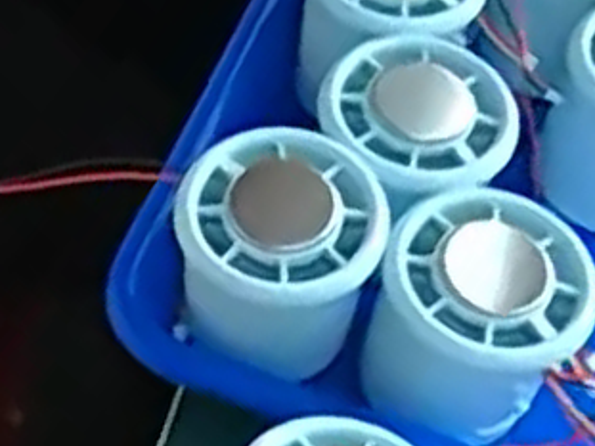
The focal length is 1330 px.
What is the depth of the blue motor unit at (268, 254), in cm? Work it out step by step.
Edges: (283, 127), (283, 379)
True size: about 7.1 cm
Apparent size = 379 - 127 = 252 px
Depth = focal length * true size / apparent size = 1330 * 7.1 / 252 = 37.5 cm
